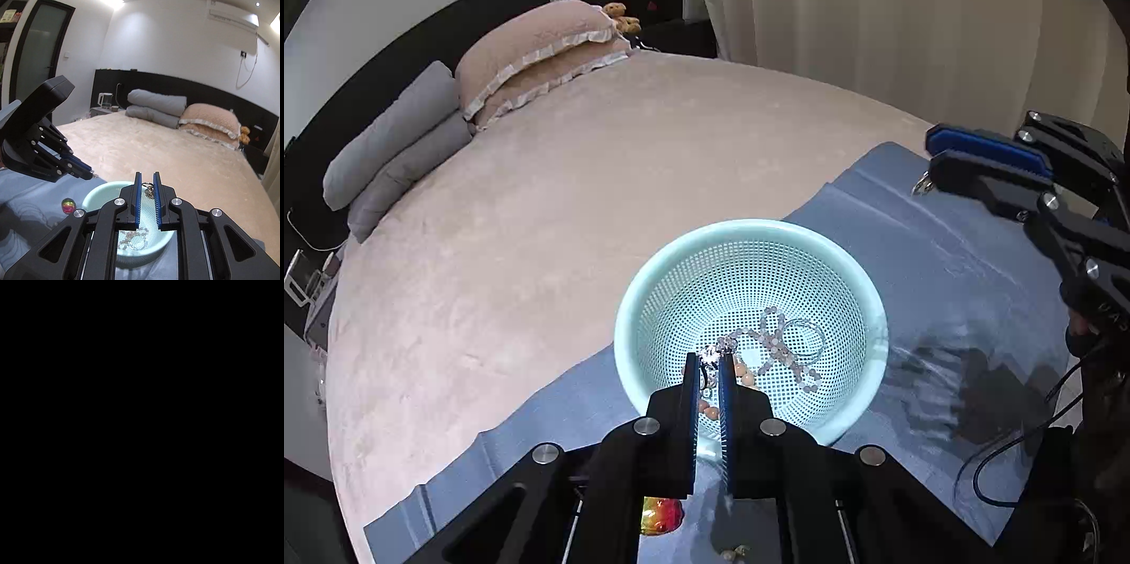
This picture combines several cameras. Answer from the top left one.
closer one? the spot at pixel (221, 150) / the basket @ (93, 197)
Answer: The basket @ (93, 197)
closer one? the spot at pixel (171, 78) / the spot at pixel (125, 83)
Answer: The spot at pixel (171, 78)
What is the depth value of the spot at pixel (83, 41)?
Answer: About 149 centimetres
How far is the spot at pixel (154, 64) from me, looking through this camera?
Answer: About 164 centimetres
